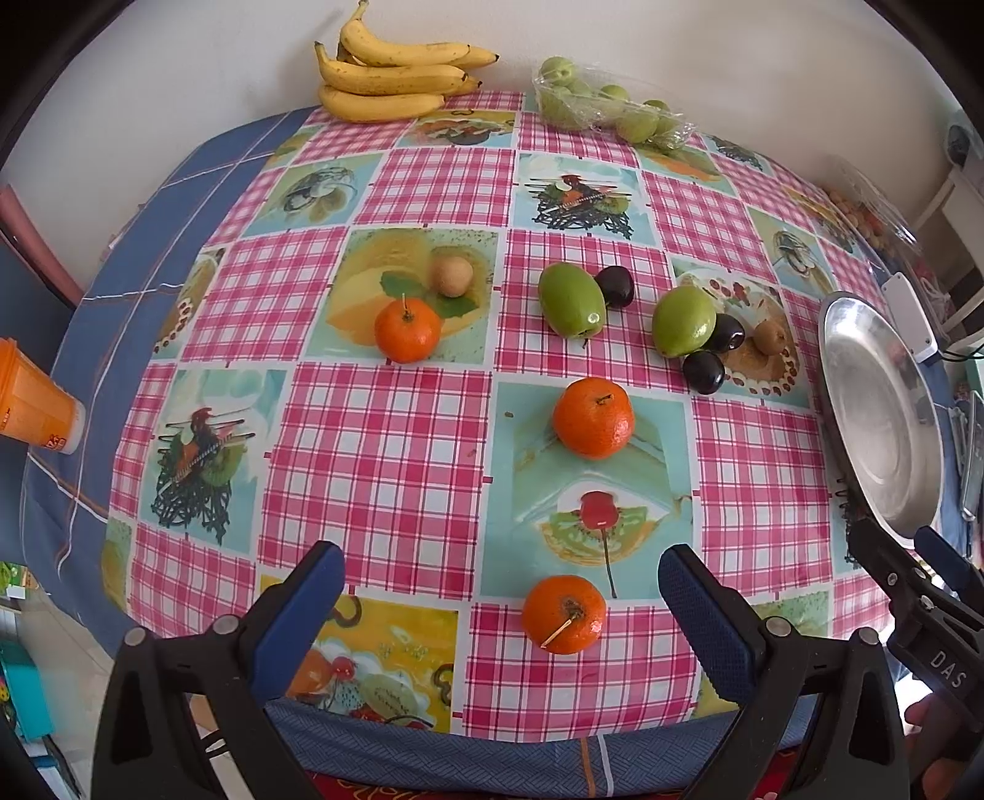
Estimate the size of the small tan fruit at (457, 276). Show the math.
Actual size ~ 2.3 cm
Edge pixels: (433, 276), (473, 276)
Size in the image = 473 - 433 = 40 px
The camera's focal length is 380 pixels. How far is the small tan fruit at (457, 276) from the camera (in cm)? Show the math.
Depth = focal length * actual size / size in the image = 380 * 2.3 / 40 = 21.8 cm
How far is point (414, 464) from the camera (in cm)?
19.0
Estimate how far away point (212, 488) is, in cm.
17.8
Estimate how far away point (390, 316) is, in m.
0.185
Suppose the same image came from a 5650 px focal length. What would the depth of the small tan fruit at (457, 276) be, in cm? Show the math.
Depth = focal length * actual size / size in the image = 5650 * 2.3 / 40 = 324.9 cm
